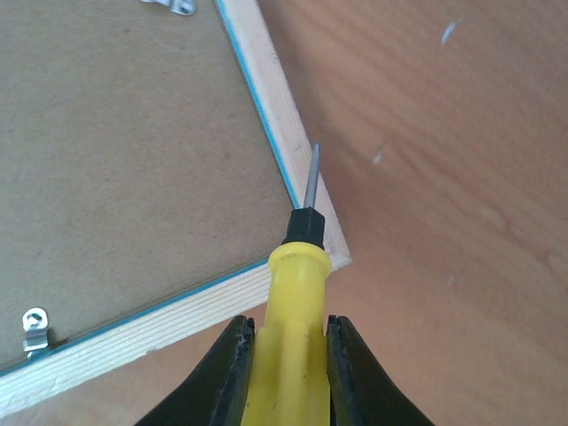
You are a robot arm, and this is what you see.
A mislabeled point sits on the screwdriver at (288, 385) although it was supposed to mark the small metal clip at (34, 319). Is the mistake an offset to the left or right? Return JSON.

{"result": "right"}

Is the small metal clip at (34, 319)'s pixel column index in the image higher than the screwdriver at (288, 385)'s? Return JSON.

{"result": "no"}

Pulled directly away from the camera, would the screwdriver at (288, 385) lead the way ahead of the small metal clip at (34, 319)? Return JSON.

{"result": "no"}

If a robot cleared objects in order of distance from the camera, farthest first, would the small metal clip at (34, 319) be cleared before the screwdriver at (288, 385)? Return JSON.

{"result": "yes"}

